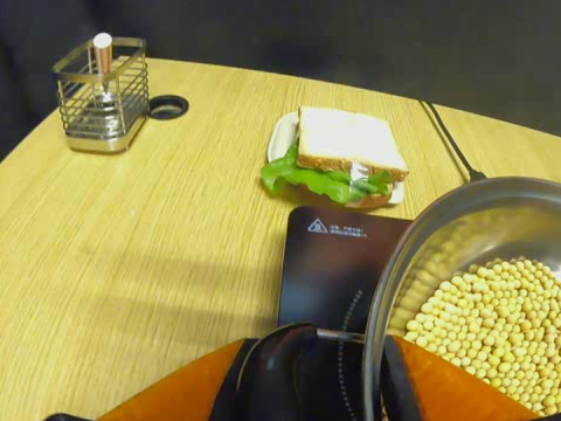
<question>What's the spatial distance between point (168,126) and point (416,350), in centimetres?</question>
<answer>My estimate is 42 cm.</answer>
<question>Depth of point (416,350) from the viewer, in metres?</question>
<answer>Looks like 0.13 m.</answer>
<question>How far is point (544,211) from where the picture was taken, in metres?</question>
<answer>It's 0.21 m away.</answer>
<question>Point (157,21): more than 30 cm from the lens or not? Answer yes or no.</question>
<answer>yes</answer>
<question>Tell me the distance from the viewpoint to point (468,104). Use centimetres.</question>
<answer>54 cm.</answer>
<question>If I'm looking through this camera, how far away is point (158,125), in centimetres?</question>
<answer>45 cm, roughly.</answer>
